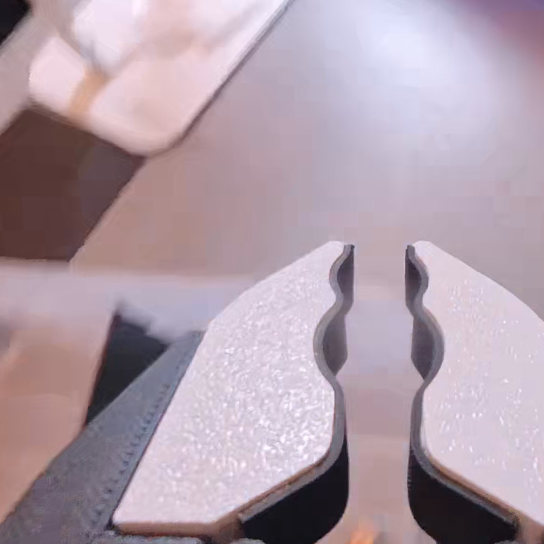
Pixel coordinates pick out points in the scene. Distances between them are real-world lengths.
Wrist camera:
Input: How far would I have to move to get from the spot at (135, 170) to the spot at (453, 513) in a straight line? Round it. Write numbers in words.
Output: Fourteen inches
Input: Can you estimate how far the spot at (225, 484) is from the spot at (183, 104)? Round it. Write numbers in words.
Output: Fourteen inches
Input: For this image, determine the depth of the spot at (225, 484). Round it. Write numbers in words.
Output: Three inches
Input: how far the spot at (292, 458) from the spot at (31, 6)
Round it. Write numbers in words.
Output: Eighty inches
Input: Work out how far the spot at (292, 458) is from the camera's viewpoint. Round it. Write numbers in words.
Output: Three inches
